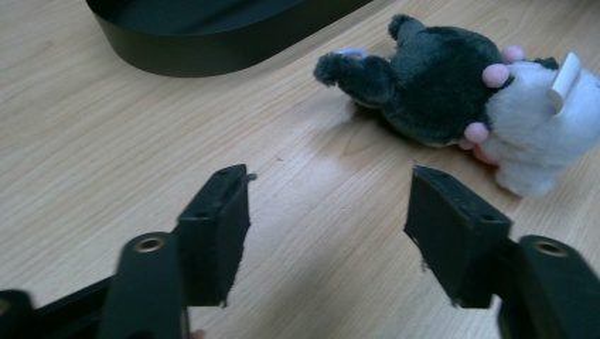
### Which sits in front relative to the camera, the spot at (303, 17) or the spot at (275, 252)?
spot at (275, 252)

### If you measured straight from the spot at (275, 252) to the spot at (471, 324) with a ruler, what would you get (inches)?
3.4

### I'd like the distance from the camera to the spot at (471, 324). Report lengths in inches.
4.9

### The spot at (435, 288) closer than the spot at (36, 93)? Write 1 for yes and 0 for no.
1

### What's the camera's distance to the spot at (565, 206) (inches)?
6.1

